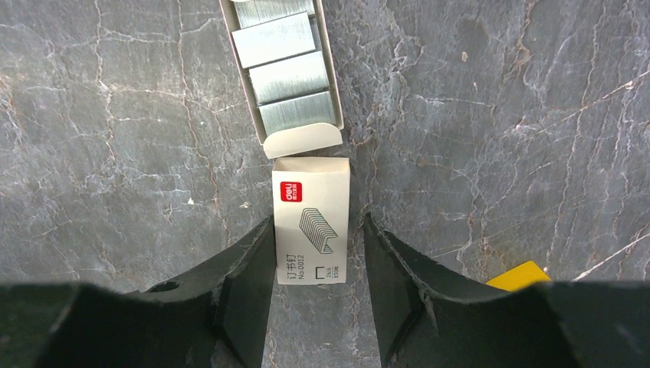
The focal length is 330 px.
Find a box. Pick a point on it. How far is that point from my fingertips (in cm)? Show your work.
Where the fingertips would meet: at (319, 222), depth ≈ 15.0 cm
Box: at (310, 178), depth ≈ 12.6 cm
Ahead = object depth - fingertip depth = 12.6 - 15.0 = -2.4 cm
Right of the fingertips ≈ -0.3 cm
Down from the fingertips ≈ -1.9 cm
Total distance = √(ahead² + right² + down²) = √((-2.4)² + (-0.3)² + (-1.9)²) = 3.1 cm
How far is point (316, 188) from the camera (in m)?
0.128
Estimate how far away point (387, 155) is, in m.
0.141
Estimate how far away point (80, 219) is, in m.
0.151
